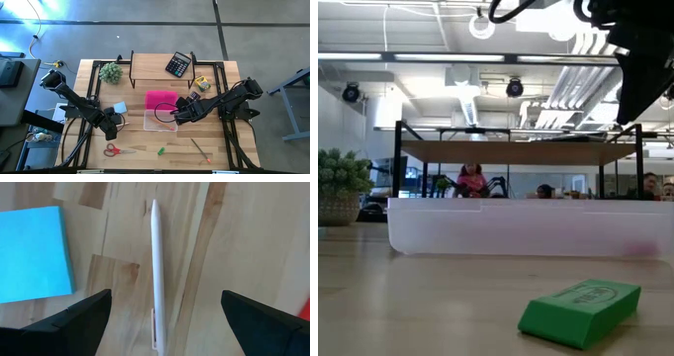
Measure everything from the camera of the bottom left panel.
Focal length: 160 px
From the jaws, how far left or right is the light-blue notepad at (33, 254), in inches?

Left: 4.4 in

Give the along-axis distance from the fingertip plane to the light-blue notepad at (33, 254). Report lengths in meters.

0.028 m

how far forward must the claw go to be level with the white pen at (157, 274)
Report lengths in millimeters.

32 mm

